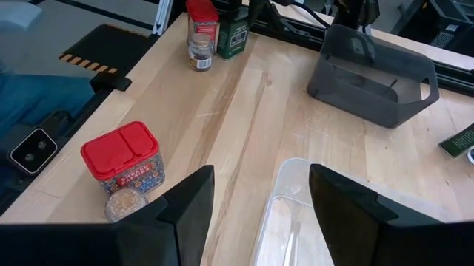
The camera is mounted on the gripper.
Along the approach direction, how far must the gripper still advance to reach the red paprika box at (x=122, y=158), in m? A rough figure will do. Approx. 0.11 m.
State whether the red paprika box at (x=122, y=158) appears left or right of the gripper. Left, judging by the image.
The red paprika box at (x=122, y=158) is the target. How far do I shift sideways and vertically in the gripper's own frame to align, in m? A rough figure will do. Shift 0.12 m left and 0.05 m down.
